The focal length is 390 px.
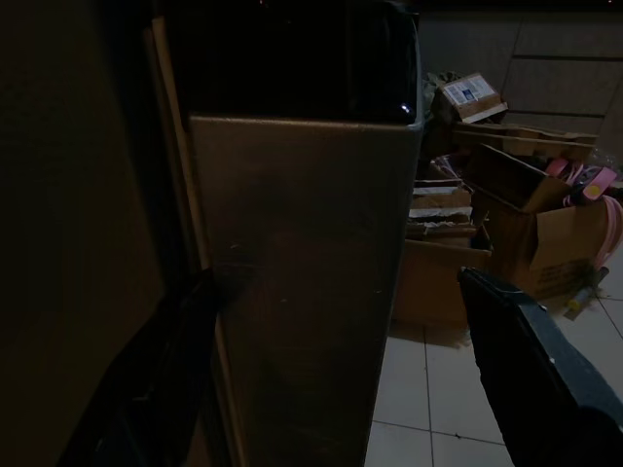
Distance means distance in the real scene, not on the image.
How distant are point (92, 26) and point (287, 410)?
0.382ft

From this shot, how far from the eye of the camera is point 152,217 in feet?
0.322

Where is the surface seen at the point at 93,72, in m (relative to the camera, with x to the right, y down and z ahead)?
(-0.045, -0.033, 0.080)

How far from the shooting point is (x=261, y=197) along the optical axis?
0.302 ft

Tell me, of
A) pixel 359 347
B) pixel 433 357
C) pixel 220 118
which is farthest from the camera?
pixel 433 357

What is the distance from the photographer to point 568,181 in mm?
856

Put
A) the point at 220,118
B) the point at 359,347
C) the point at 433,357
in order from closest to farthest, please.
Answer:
1. the point at 220,118
2. the point at 359,347
3. the point at 433,357

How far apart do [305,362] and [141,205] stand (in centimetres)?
6.1

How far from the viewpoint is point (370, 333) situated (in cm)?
11.0

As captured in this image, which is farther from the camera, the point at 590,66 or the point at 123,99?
the point at 590,66

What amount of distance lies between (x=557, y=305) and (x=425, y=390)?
392 mm

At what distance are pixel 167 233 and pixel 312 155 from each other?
4.5 cm

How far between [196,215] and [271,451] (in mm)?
108

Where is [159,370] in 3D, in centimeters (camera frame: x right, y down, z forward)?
(-2.8, 2.5, 7.0)

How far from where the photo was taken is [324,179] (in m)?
0.088

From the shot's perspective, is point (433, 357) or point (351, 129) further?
point (433, 357)

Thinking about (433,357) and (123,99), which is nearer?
(123,99)

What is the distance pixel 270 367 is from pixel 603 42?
1.294m

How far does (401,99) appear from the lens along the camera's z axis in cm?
8.1

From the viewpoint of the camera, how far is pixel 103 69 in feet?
0.262

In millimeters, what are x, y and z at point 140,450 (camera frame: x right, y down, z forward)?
(-31, 39, 68)

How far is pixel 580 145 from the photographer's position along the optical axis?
858 millimetres

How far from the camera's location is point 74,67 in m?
0.080
